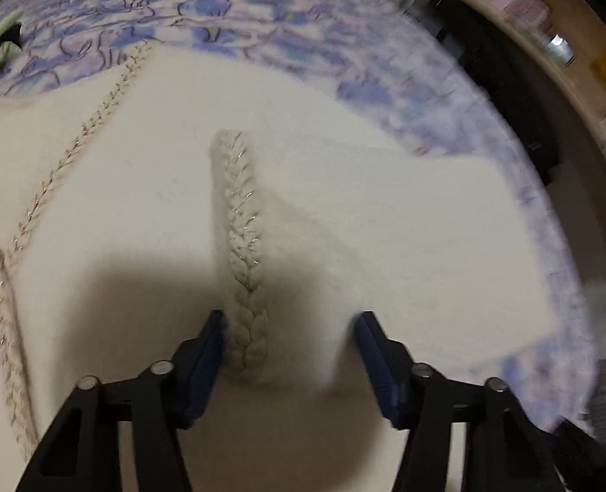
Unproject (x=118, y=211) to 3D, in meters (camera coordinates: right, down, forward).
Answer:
(-0.087, -0.017, 0.105)

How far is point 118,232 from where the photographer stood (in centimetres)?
10.2

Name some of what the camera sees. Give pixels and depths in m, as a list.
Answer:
- cream knitted cardigan (125,215): 0.106 m

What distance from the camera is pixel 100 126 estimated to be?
0.117 m

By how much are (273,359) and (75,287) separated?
9.4 cm

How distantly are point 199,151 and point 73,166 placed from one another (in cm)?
7.6

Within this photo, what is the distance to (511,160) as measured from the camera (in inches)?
13.16

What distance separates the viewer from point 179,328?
0.100 metres

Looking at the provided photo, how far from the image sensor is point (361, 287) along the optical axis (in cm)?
12.8

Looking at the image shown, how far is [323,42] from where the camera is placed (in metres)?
0.258

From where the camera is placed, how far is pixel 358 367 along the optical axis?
117 mm

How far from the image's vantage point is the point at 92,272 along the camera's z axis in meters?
0.091

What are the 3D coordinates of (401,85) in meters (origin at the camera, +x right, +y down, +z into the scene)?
(0.129, -0.206, 0.284)

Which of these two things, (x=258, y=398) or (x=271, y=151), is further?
(x=271, y=151)

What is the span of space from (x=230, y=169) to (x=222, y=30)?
0.662ft

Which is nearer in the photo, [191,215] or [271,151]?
[191,215]

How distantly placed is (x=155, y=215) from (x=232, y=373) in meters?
0.079
